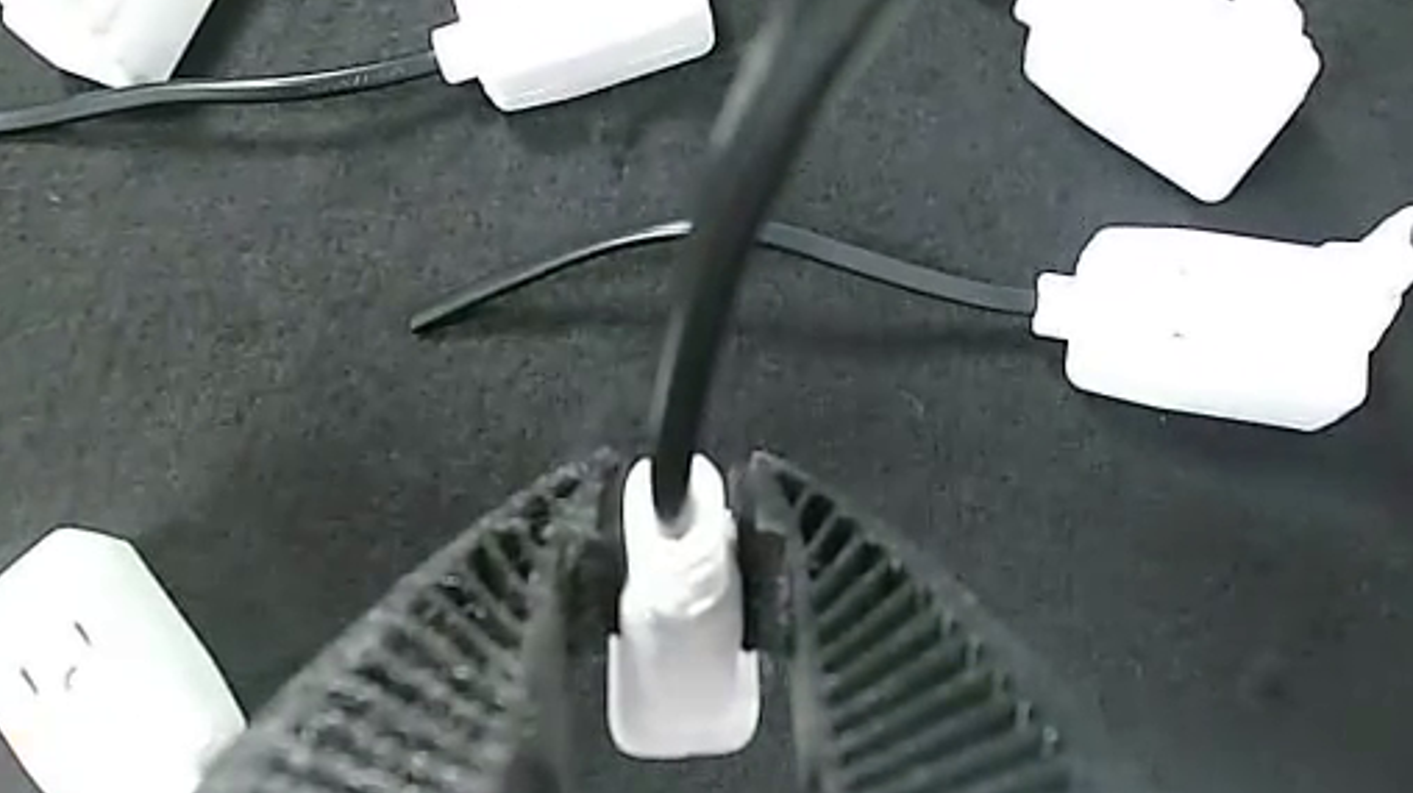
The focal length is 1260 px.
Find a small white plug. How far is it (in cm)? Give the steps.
Position in the image: (685, 655)
Edges: (618, 606), (741, 606)
Size in the image = 741 - 618 = 123 px
Actual size ≈ 1.2 cm
Distance = focal length * actual size / size in the image = 1260 * 1.2 / 123 = 12.3 cm
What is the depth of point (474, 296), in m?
0.25
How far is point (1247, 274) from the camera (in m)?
0.21
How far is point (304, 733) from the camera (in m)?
0.09
